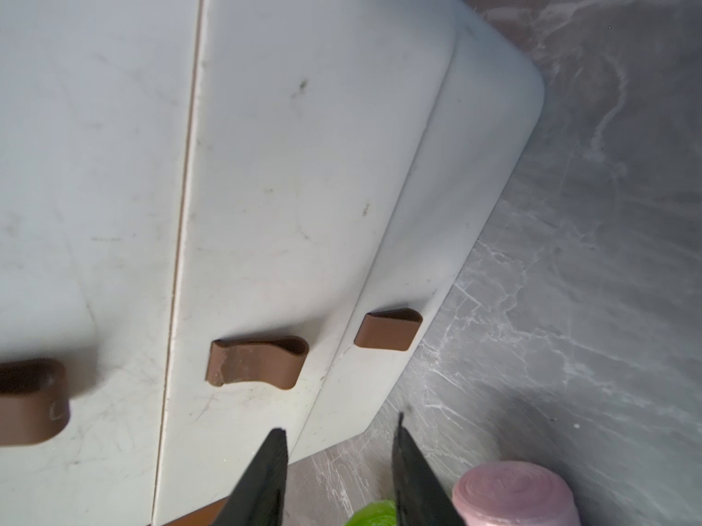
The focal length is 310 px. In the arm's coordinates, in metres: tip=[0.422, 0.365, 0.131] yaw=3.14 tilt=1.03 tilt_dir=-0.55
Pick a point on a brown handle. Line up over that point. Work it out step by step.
Brown handle: pixel (2, 404)
Going straight down, the gripper lands at: (520, 376)
Offset right in the picture ~ -0.037 m
Offset up in the picture ~ 0.017 m, ignoring height (the point only appears below the landing spot because of the viewpoint)
Picture right, in the arm's axes = (cos(yaw), sin(yaw)) = (cos(3.14), sin(3.14)) = (-1.000, 0.002)
Picture up, in the arm's axes = (-sin(yaw), cos(yaw)) = (-0.002, -1.000)
Move = offset right * picture right + offset up * picture up = -0.037 * (-1.000, 0.002) + 0.017 * (-0.002, -1.000) = (0.037, -0.017) m
Goal = tip + move = (0.422, 0.365) + (0.037, -0.017) = (0.459, 0.348) m
Length of the move = sqrt(0.037**2 + (-0.017)**2) = 0.041 m
Lined up to begin with (within 0.02 m)? 0.041 >= 0.02, so no
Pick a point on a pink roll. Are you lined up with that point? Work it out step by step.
Pink roll: pixel (513, 500)
Going straight down, the gripper lands at: (520, 376)
Offset right in the picture ~ 0.014 m, ignoring height (the point only appears left of the landing spot because of the viewpoint)
Offset up in the picture ~ -0.038 m
Picture right, in the arm's axes = (cos(yaw), sin(yaw)) = (cos(3.14), sin(3.14)) = (-1.000, 0.002)
Picture up, in the arm's axes = (-sin(yaw), cos(yaw)) = (-0.002, -1.000)
Move = offset right * picture right + offset up * picture up = 0.014 * (-1.000, 0.002) + (-0.038) * (-0.002, -1.000) = (-0.014, 0.038) m
Goal = tip + move = (0.422, 0.365) + (-0.014, 0.038) = (0.408, 0.403) m
Length of the move = sqrt((-0.014)**2 + 0.038**2) = 0.040 m
Lined up (within 0.02 m)? 0.040 >= 0.02, so no
